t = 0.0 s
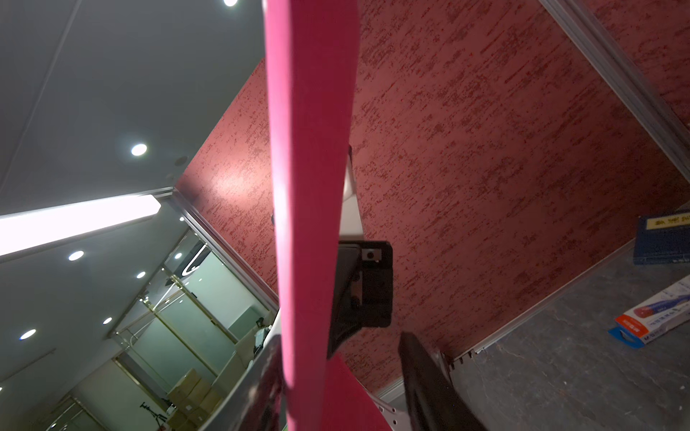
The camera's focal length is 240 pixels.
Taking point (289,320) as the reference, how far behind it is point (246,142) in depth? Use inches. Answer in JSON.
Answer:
{"answer_in": 25.1}
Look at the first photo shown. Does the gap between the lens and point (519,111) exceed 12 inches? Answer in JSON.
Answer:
{"answer": true}
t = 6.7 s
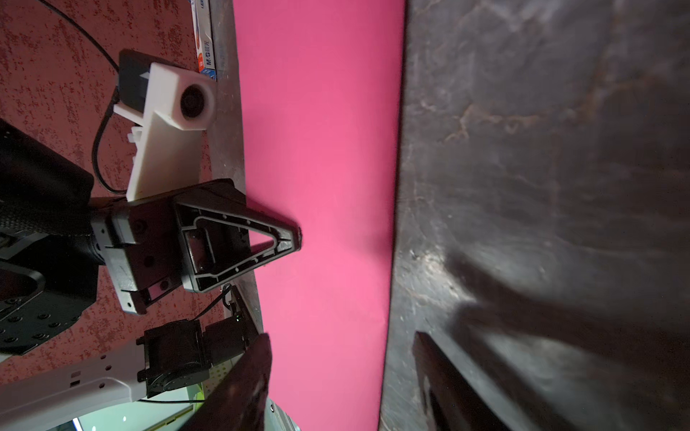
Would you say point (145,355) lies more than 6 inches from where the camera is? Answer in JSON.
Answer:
{"answer": true}
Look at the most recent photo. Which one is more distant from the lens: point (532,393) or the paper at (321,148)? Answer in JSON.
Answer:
{"answer": "paper at (321,148)"}
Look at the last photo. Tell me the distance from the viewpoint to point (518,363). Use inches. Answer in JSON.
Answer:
{"answer_in": 3.1}
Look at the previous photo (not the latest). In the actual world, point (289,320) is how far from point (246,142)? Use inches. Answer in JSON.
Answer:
{"answer_in": 28.4}
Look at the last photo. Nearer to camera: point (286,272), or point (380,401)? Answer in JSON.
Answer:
{"answer": "point (380,401)"}
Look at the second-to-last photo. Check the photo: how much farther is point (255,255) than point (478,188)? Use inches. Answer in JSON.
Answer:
{"answer_in": 5.9}
